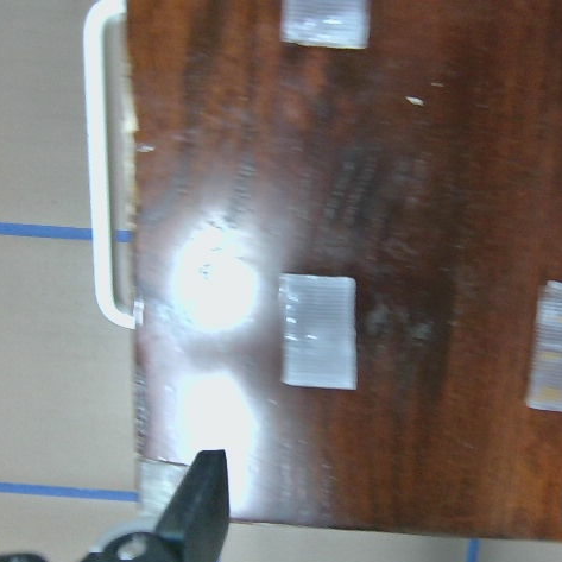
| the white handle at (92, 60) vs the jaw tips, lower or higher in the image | Higher. |
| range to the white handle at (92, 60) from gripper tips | 25.9 cm. |
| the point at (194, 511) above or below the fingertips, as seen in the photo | Below. |
